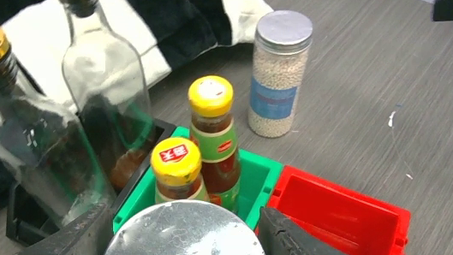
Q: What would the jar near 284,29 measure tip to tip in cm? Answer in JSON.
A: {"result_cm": 15.2}
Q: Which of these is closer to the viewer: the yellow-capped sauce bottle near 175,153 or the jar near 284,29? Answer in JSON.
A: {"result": "yellow-capped sauce bottle"}
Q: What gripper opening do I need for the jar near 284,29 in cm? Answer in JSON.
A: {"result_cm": 5.5}
